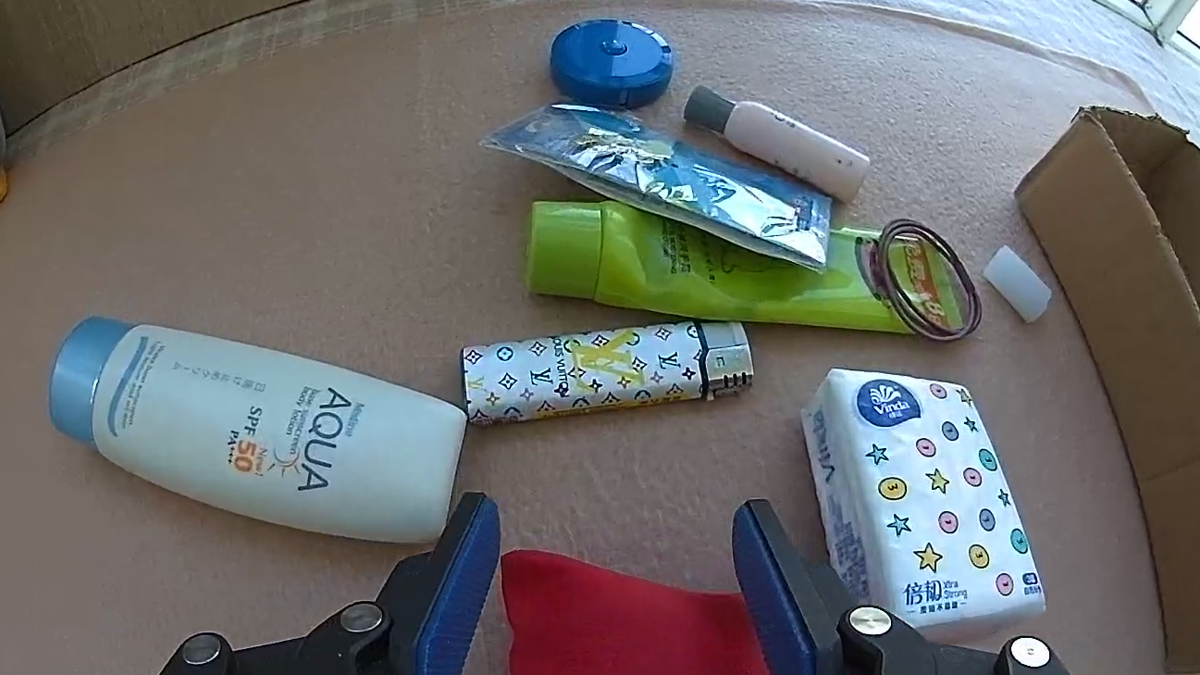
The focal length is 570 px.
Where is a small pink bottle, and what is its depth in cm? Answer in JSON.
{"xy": [763, 133], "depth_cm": 19.6}
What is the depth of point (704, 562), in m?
0.149
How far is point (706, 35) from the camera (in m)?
0.239
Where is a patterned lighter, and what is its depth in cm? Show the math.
Location: (666, 363)
Endpoints: (464, 387), (749, 352)
Size in pixels = √((749 - 464)² + (387 - 352)²) = 287 px
Actual size ≈ 8.2 cm
Distance = focal length · actual size / size in pixels = 570 · 8.2 / 287 = 16.3 cm
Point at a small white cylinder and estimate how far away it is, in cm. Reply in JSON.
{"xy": [1026, 292], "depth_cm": 18.9}
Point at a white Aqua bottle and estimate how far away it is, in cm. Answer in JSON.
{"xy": [280, 438], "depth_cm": 12.5}
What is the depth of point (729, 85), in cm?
22.4
